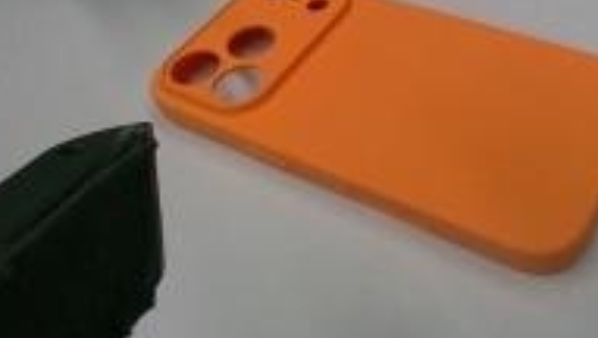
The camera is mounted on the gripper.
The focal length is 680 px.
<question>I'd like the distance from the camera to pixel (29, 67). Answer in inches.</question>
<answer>It's roughly 11.2 inches from the lens.</answer>
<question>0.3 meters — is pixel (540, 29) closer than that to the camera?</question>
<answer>yes</answer>
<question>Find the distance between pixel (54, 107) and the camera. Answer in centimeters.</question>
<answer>26.4 centimeters from the camera.</answer>
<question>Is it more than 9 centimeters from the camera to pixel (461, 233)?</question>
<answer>yes</answer>
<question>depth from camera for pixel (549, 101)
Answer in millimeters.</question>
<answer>The camera is 191 millimeters from pixel (549, 101).</answer>
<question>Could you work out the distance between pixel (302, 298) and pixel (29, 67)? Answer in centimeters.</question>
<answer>About 16.0 centimeters, straight-line.</answer>
